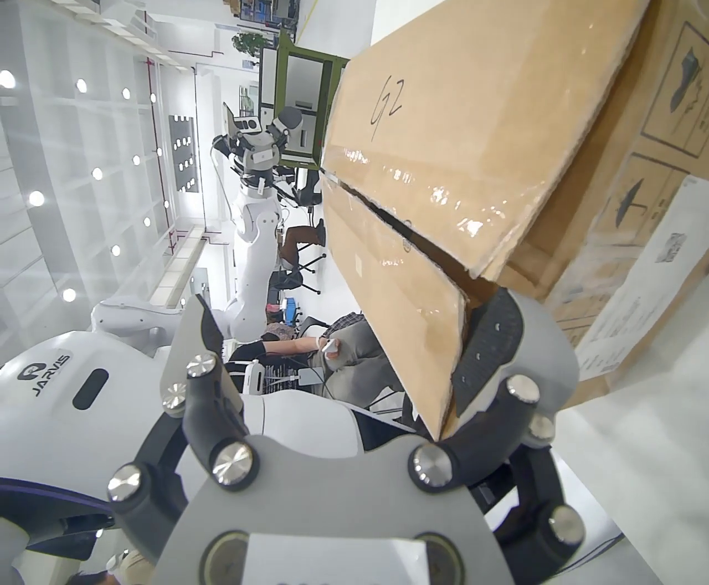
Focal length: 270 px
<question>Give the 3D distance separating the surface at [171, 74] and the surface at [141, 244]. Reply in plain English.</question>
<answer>Best guess: 3.64 m.</answer>
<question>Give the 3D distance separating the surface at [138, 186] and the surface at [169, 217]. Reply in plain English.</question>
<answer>Best guess: 0.84 m.</answer>
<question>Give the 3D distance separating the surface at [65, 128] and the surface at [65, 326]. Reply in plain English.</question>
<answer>Best guess: 3.07 m.</answer>
